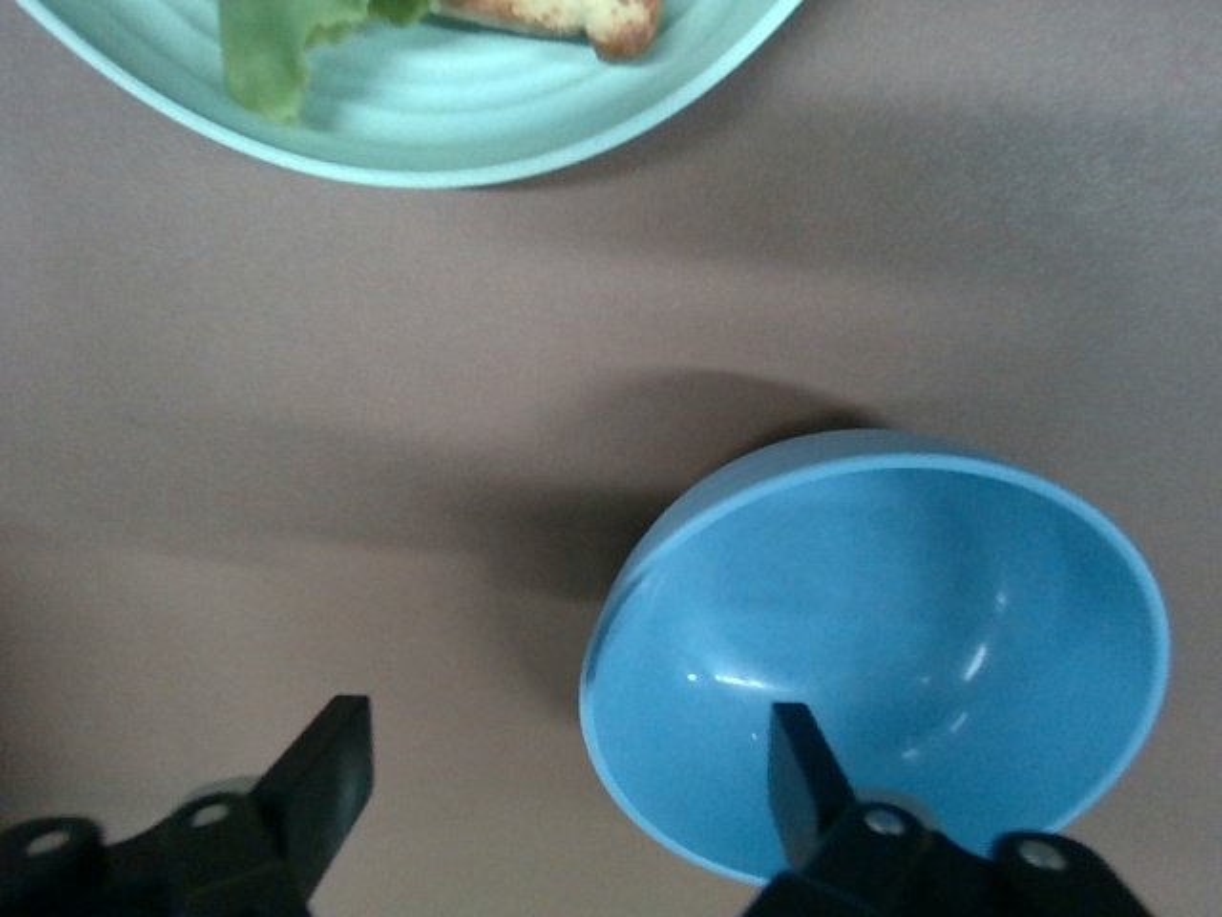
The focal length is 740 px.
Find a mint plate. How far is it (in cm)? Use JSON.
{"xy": [478, 117], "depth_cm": 16.0}
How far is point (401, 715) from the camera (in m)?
0.255
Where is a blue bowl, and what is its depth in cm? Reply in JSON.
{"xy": [877, 650], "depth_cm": 22.8}
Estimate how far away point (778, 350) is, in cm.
19.3
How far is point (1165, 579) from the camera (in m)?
0.221
